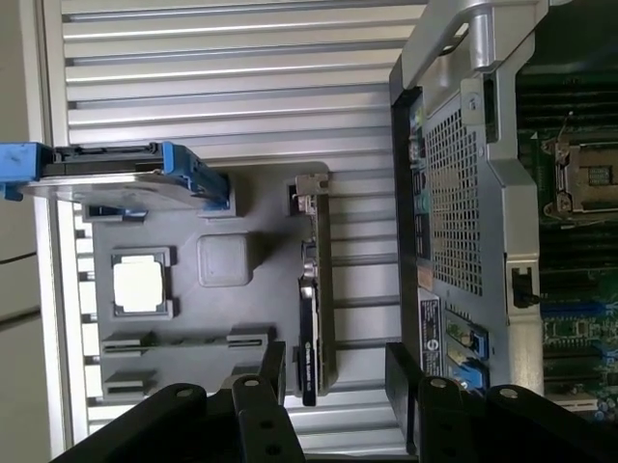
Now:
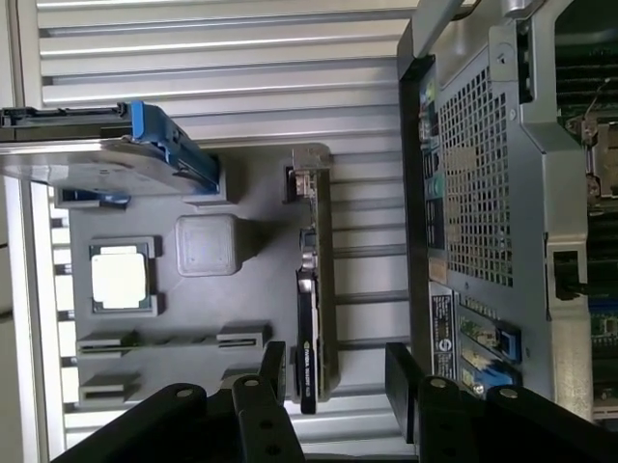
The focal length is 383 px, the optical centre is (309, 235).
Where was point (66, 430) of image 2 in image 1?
[89, 422]
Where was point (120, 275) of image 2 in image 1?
[139, 282]
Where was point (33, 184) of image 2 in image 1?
[61, 201]
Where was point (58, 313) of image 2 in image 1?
[82, 315]
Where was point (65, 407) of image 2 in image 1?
[88, 401]
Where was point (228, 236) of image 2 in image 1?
[241, 254]
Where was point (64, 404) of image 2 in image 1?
[87, 398]
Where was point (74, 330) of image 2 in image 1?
[97, 331]
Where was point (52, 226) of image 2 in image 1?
[77, 236]
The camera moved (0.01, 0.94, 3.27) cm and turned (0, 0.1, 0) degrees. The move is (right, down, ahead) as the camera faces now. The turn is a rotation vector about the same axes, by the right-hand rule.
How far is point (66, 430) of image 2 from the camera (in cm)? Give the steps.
In image 1: (89, 422)
Lens distortion: small
Without the rotation = (89, 422) rotated by (0, -0.1, 0) degrees = (88, 422)
Parallax in x = 88 - 66 = 22 px
Pixels from centre = 88 - 309 = -221 px
Depth = (focal length · move right - pixels from centre · move ahead) / parallax = (383 · 0.01 - (-221) · 3.27) / 22 = (3.83 - (-722.67)) / 22 = 726.5 / 22 = 33.0 cm
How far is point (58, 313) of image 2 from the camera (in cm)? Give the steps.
In image 1: (82, 315)
Lens distortion: small
Without the rotation = (82, 315) rotated by (0, -0.1, 0) degrees = (81, 315)
Parallax in x = 81 - 58 = 23 px
Pixels from centre = 81 - 309 = -228 px
Depth = (focal length · move right - pixels from centre · move ahead) / parallax = (383 · 0.01 - (-228) · 3.27) / 23 = (3.83 - (-745.56)) / 23 = 749.39 / 23 = 32.6 cm
